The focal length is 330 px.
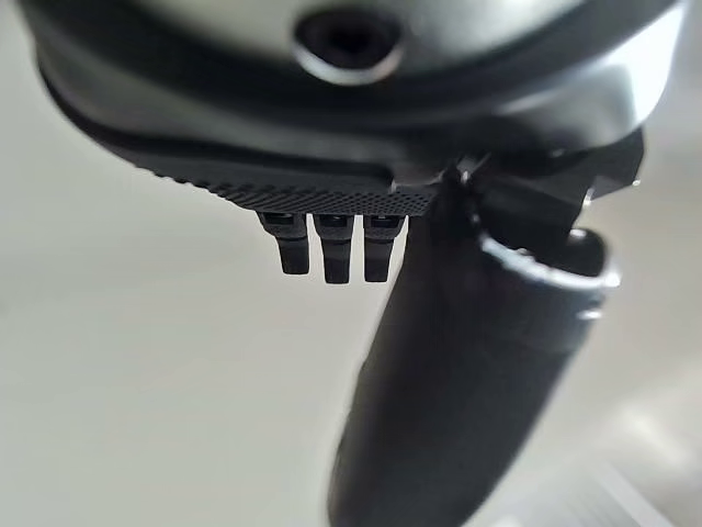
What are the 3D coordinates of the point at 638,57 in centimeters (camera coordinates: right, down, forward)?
(3.4, -2.7, 4.1)

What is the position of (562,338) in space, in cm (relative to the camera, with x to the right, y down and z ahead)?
(3.8, 1.2, 6.4)

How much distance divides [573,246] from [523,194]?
15 millimetres

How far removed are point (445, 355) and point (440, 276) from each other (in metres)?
0.016

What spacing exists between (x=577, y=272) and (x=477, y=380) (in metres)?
0.029

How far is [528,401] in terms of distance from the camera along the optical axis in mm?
70

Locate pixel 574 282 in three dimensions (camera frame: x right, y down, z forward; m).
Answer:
(0.037, 0.001, 0.060)

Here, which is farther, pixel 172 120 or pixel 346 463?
pixel 346 463

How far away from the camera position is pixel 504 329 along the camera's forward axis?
62mm

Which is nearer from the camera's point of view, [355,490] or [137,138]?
[137,138]

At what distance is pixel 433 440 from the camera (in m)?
0.078

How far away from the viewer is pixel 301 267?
0.159 metres

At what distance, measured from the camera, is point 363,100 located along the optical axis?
0.047 metres

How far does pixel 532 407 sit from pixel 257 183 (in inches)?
2.88

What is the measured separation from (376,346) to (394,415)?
0.053 feet

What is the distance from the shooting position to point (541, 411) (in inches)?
2.89

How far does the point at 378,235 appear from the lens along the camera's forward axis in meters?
0.158

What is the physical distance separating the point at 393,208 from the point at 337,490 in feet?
0.261

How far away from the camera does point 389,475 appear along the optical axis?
3.31 inches

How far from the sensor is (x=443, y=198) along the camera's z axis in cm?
6.3
